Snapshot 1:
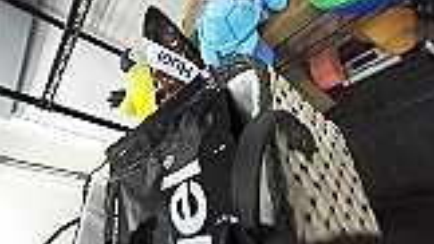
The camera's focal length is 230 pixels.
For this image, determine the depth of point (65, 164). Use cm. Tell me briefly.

Depth: 258.9 centimeters.

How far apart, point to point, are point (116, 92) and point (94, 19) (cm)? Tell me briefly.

Around 28.0 centimeters.

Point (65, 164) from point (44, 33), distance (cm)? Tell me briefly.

About 218.7 centimeters.

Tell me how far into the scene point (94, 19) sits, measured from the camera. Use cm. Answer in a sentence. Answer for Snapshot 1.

Point (94, 19) sits about 82.5 centimeters away.

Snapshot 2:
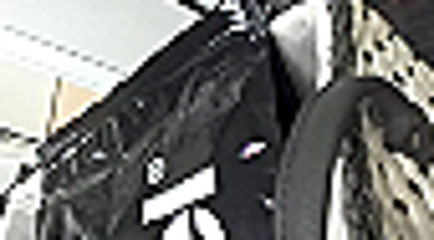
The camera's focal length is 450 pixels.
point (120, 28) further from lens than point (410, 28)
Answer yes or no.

yes

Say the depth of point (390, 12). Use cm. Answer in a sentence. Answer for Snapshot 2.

It's 120.9 centimeters away.

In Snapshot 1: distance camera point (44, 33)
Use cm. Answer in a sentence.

It's about 86.7 centimeters away.

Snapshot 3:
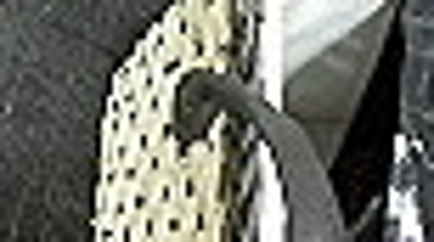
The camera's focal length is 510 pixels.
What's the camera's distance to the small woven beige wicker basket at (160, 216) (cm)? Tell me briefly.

Roughly 22.3 centimeters from the viewpoint.

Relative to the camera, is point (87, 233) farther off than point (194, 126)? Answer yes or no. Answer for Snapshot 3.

yes

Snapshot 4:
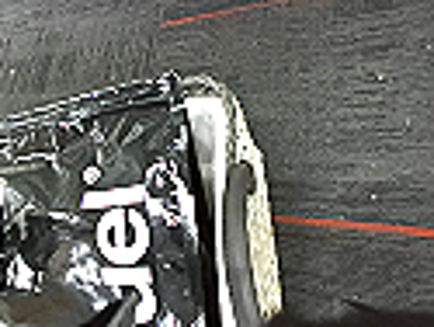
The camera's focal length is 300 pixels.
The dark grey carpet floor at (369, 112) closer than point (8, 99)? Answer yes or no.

yes

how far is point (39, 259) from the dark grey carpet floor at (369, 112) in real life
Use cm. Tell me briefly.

Around 39.2 centimeters, point to point.

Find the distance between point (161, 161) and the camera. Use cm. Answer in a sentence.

I'd estimate 24.2 centimeters.

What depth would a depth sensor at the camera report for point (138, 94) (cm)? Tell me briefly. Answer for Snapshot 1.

Somewhere near 69.8 centimeters.

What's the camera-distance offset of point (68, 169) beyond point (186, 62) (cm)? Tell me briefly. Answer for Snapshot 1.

Something like 203.1 centimeters.

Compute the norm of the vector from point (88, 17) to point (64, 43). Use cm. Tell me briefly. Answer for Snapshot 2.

Looks like 21.0 centimeters.

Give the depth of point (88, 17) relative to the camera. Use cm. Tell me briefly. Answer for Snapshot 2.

Roughly 179.0 centimeters from the viewpoint.

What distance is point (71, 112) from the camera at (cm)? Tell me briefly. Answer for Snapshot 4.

Around 27.9 centimeters.

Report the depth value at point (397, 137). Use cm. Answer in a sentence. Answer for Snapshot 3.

That's 21.7 centimeters.

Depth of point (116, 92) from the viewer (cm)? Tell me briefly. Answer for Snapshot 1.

Close to 80.3 centimeters.

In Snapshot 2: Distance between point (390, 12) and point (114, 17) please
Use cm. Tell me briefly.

Just about 107.8 centimeters.

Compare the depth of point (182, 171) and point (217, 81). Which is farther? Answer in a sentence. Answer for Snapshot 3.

Point (182, 171) sits farther back.

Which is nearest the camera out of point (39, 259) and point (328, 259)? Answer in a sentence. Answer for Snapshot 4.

Point (39, 259) is closer to the camera.

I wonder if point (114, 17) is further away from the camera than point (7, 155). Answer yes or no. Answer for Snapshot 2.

no

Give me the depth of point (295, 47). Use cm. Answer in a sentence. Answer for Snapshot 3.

I'd estimate 27.8 centimeters.

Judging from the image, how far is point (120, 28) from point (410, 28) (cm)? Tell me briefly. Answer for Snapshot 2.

116.4 centimeters or so.

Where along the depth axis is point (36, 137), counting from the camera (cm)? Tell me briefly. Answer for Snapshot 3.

Depth: 30.6 centimeters.

